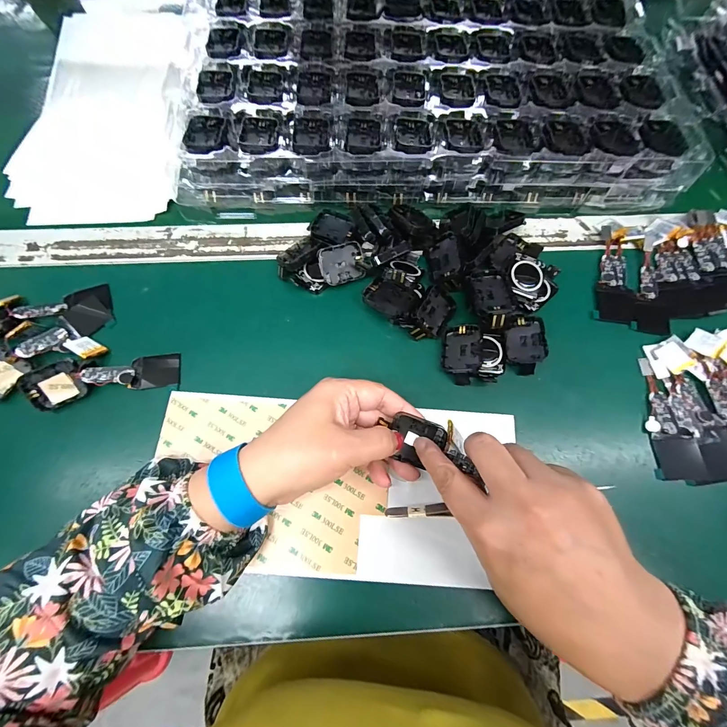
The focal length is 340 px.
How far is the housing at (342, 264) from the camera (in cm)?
29.9
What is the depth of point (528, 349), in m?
0.280
